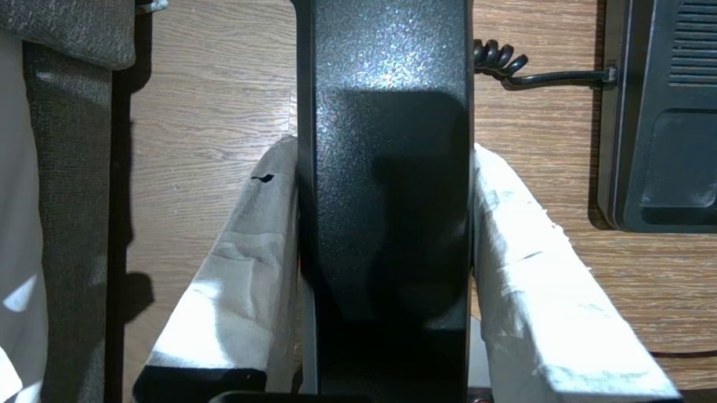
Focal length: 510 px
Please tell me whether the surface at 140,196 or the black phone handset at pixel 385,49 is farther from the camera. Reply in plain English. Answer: Probably the surface at 140,196.
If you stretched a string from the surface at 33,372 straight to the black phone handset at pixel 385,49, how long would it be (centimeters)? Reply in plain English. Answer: It's about 56 centimetres.
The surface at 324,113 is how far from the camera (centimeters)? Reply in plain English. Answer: It's roughly 9 centimetres from the lens.
